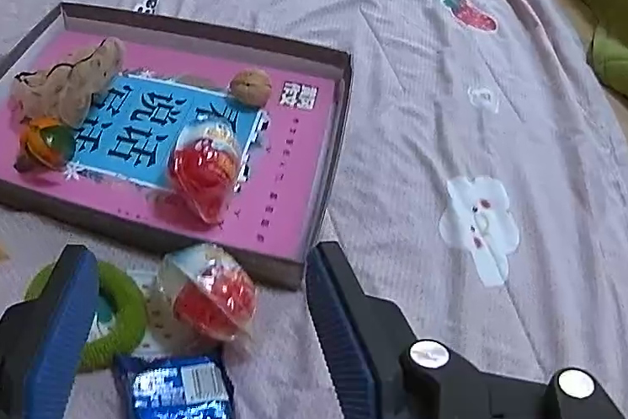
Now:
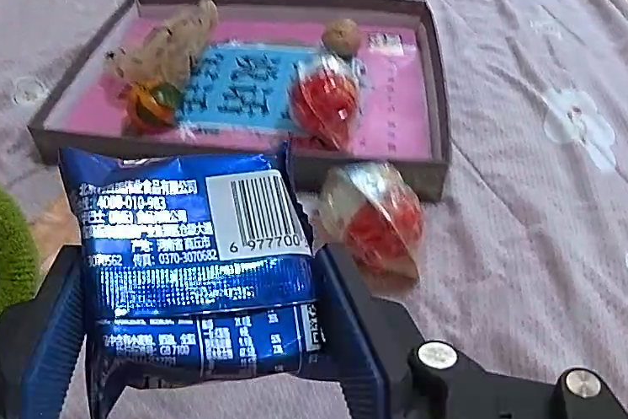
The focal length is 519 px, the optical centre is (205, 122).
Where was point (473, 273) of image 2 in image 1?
[302, 380]
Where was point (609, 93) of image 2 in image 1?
[528, 188]
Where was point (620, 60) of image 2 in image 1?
[556, 146]
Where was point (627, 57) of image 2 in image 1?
[564, 145]
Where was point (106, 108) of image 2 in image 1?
[7, 133]
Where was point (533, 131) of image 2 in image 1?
[425, 226]
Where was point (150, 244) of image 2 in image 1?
out of view
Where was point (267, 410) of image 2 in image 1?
out of view
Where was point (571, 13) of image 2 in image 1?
[518, 81]
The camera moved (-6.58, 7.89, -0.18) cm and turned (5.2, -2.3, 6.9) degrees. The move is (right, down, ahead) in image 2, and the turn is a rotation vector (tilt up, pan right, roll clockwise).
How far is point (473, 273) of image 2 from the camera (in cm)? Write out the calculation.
Match in image 1: (302, 380)
Lens distortion: too large to triangulate
Depth ~ 25.5 cm
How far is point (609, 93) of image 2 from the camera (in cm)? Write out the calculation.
Match in image 1: (528, 188)
Lens distortion: too large to triangulate
Depth ~ 35.2 cm
